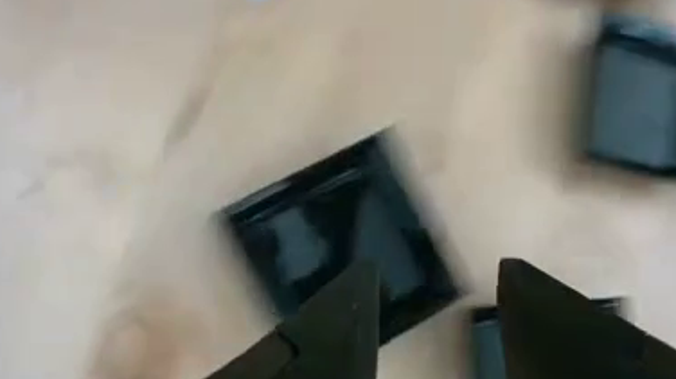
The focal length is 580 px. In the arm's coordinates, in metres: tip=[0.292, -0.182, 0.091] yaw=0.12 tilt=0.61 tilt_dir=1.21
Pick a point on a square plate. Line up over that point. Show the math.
Square plate: at (338, 236)
Spot straight below the gripper: (311, 289)
Error right in the image ~ 0.007 m
Error up in the image ~ 0.018 m
Image right, in the arm's axes = (cos(yaw), sin(yaw)) = (cos(0.12), sin(0.12)) = (0.993, 0.120)
Image up, in the arm's axes = (-sin(yaw), cos(yaw)) = (-0.120, 0.993)
Move = error right * image right + error up * image up = 0.007 * (0.993, 0.120) + 0.018 * (-0.120, 0.993) = (0.005, 0.019) m
Goal = tip + move = (0.292, -0.182) + (0.005, 0.019) = (0.297, -0.163) m
Distance to move = sqrt(0.005**2 + 0.019**2) = 0.01965 m
Lined up before moving (within 0.02 m)? 0.01965 < 0.02, so yes
